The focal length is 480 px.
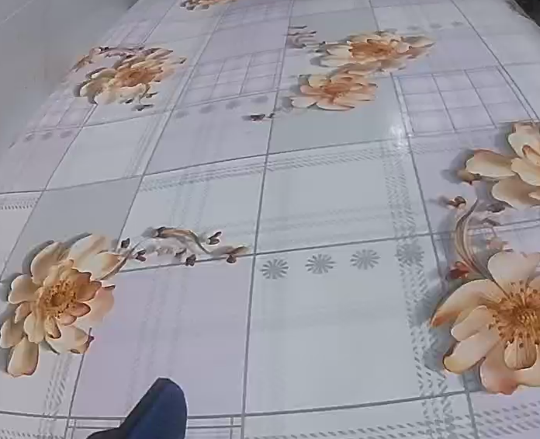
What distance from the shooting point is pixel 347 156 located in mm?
322

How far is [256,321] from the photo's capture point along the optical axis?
0.789ft

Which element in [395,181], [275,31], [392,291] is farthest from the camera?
[275,31]

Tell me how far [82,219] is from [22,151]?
0.164 metres

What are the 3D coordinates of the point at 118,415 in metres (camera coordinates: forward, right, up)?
(0.217, -0.080, -0.094)

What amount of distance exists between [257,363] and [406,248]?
10.1cm

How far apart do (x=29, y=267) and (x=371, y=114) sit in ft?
0.918

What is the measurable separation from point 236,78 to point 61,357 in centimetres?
30.6

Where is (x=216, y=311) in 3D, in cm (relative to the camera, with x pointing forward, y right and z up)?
(25.1, -2.9, -4.8)

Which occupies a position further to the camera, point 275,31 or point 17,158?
point 275,31

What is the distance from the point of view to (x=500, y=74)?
0.361m

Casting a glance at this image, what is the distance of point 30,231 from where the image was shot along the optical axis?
345 mm

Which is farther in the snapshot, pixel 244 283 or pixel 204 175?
pixel 204 175

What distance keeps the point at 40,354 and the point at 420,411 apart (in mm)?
217

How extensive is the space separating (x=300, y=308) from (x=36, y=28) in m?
0.544

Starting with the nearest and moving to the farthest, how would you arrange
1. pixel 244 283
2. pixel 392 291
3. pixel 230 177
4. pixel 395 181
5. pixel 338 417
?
pixel 338 417, pixel 392 291, pixel 244 283, pixel 395 181, pixel 230 177

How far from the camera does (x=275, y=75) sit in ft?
1.440

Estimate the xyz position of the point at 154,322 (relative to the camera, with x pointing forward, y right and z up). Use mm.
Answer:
(256, -66, -55)

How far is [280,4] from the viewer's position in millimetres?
615

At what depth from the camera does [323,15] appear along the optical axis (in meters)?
0.546

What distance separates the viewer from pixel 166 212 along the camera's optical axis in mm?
324

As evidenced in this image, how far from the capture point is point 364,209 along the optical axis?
28.1cm

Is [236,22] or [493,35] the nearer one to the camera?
[493,35]
